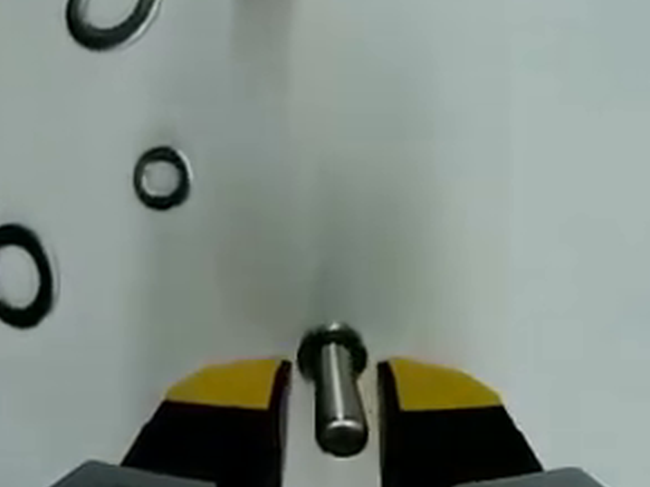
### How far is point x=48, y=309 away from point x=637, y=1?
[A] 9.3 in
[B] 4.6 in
A

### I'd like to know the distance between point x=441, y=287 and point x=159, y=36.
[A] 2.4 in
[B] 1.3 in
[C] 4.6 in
C

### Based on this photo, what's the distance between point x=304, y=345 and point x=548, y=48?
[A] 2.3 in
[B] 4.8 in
B

